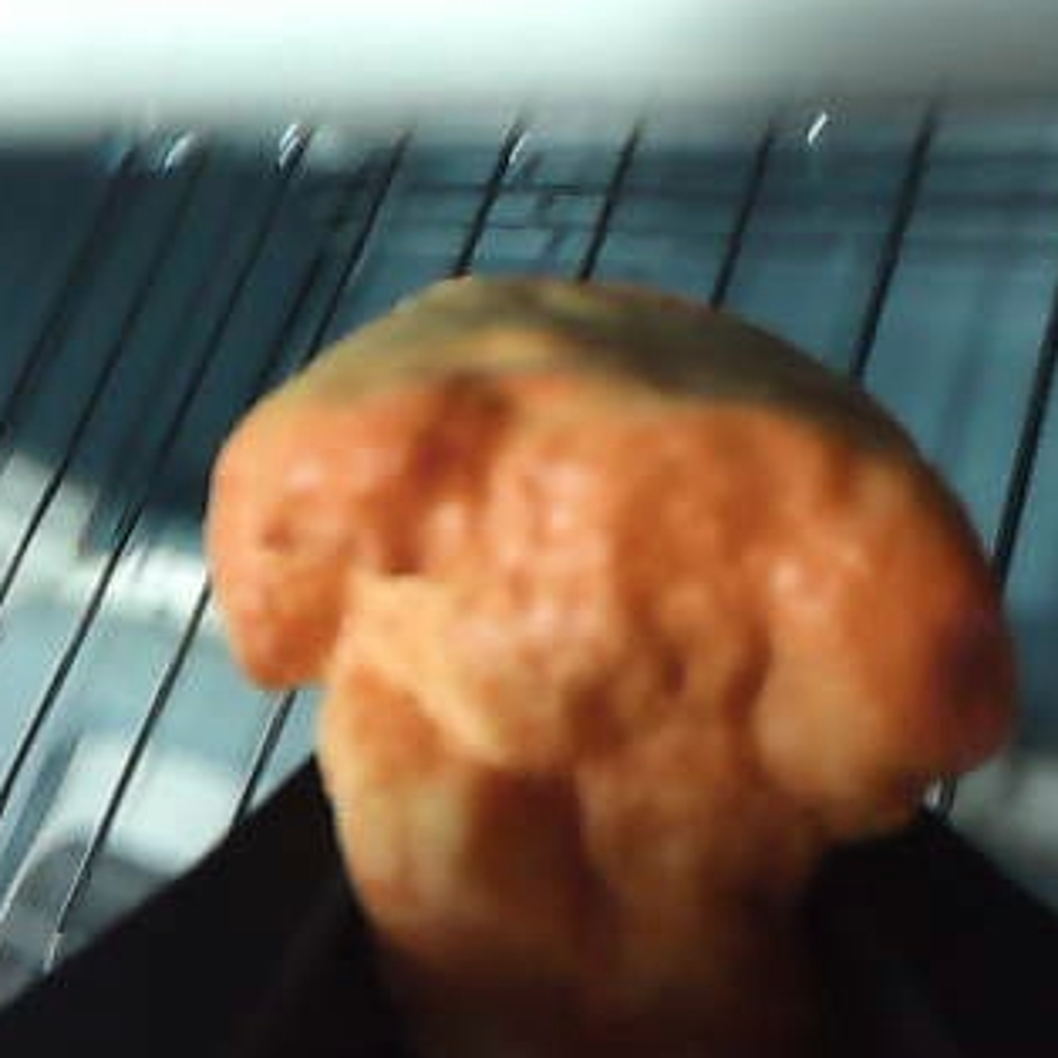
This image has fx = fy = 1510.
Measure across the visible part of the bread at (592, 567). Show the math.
Physical size ≈ 4.9 cm
Endpoints: (456, 280), (805, 1017)
Size in pixels = √((805 - 456)² + (1017 - 280)²) = 815 px
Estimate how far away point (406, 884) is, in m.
0.080
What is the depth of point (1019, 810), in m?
0.208
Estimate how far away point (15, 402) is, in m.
0.282
